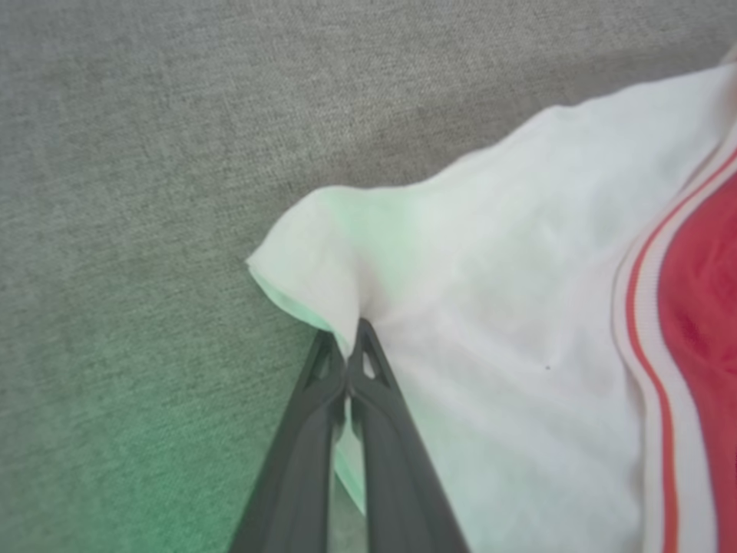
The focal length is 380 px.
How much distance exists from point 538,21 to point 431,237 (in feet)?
0.293

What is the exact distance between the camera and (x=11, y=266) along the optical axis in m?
0.087

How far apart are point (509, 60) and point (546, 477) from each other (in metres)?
0.130

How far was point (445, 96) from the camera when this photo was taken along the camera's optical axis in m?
0.118

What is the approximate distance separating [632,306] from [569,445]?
0.047 meters

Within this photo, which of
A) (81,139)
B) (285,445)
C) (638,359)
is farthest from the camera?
(638,359)

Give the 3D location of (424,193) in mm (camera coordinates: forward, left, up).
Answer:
(110, -16, 24)

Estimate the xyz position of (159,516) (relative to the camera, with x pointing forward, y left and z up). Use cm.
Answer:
(8.9, 5.3, -6.1)

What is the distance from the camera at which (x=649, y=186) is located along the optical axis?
0.124m

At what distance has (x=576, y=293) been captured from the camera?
0.380 feet

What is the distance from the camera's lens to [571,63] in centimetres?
13.2

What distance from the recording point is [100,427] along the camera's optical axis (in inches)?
3.45

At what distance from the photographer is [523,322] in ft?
0.365

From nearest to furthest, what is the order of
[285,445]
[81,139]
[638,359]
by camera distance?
[285,445] < [81,139] < [638,359]

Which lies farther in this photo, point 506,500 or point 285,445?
point 506,500

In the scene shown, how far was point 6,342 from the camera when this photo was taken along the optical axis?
0.279 feet

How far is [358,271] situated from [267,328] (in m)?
0.029

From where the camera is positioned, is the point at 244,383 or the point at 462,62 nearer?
the point at 244,383

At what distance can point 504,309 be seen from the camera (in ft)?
0.363

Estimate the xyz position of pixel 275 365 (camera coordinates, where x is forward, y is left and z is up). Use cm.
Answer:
(9.8, 2.4, -2.4)

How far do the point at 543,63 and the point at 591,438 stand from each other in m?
0.120

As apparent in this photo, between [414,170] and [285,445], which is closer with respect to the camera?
[285,445]

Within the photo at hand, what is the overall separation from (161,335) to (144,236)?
26 mm
